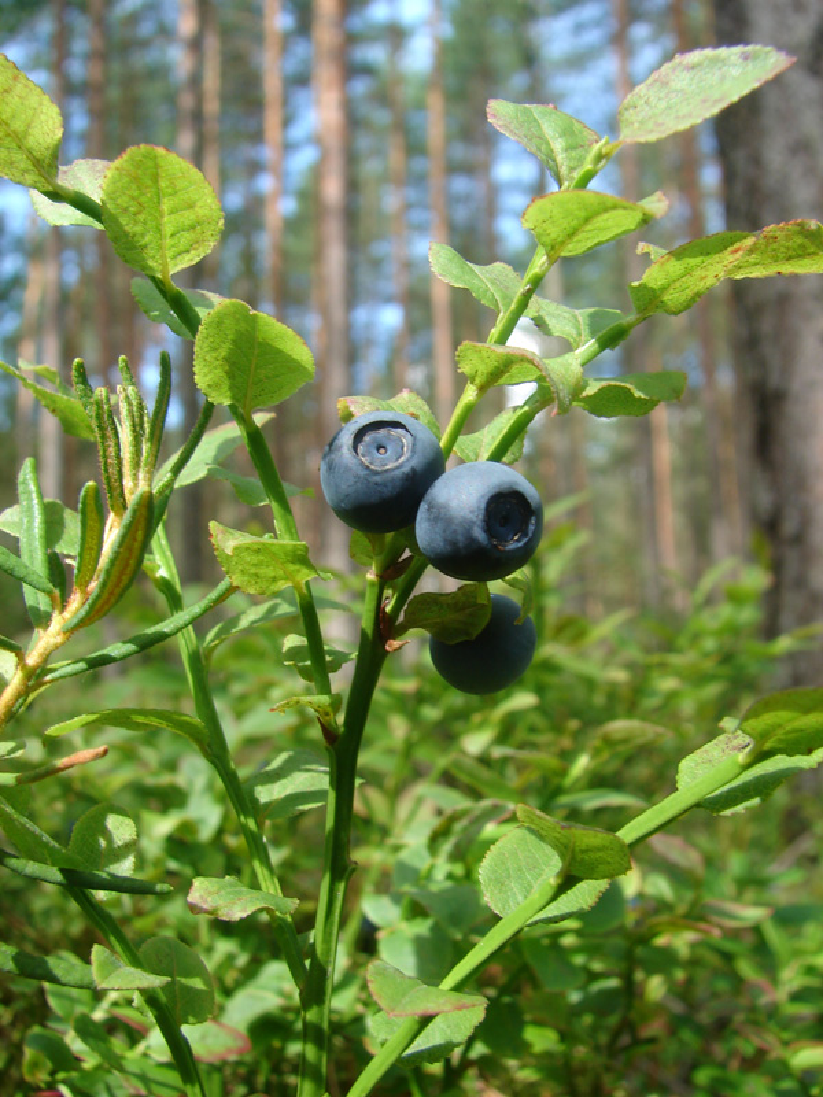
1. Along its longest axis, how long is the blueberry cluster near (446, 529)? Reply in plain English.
About 1.9 cm, I think.
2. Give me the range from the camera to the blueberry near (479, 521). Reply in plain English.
Close to 7.3 cm.
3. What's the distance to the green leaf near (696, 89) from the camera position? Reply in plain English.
I'd estimate 7.3 cm.
